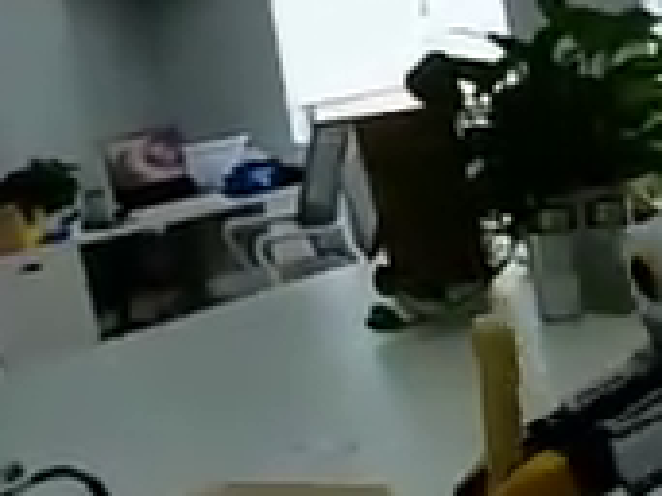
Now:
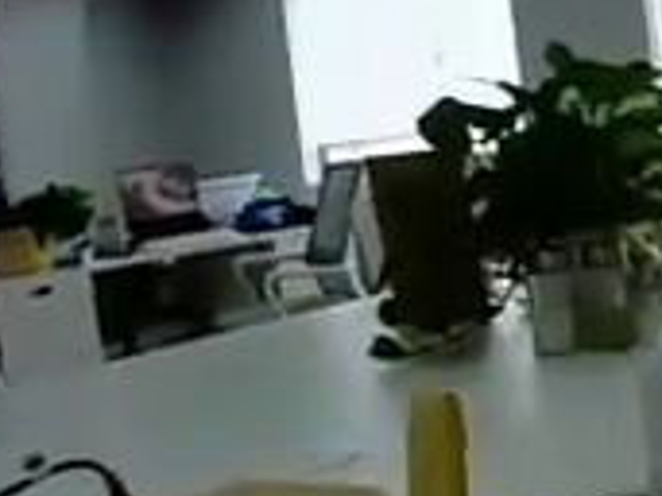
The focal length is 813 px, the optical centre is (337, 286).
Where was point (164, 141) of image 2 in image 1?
[149, 108]
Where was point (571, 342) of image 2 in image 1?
[577, 306]
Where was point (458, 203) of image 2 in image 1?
[452, 162]
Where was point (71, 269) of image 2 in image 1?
[59, 243]
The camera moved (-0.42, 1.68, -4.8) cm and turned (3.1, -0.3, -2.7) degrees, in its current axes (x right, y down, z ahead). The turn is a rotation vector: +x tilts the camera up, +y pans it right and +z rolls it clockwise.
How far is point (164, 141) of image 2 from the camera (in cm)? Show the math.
In image 1: (149, 108)
Lens distortion: too large to triangulate
Estimated depth ≈ 544.2 cm
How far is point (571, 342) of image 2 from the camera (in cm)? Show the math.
In image 1: (577, 306)
Lens distortion: too large to triangulate
Estimated depth ≈ 91.6 cm
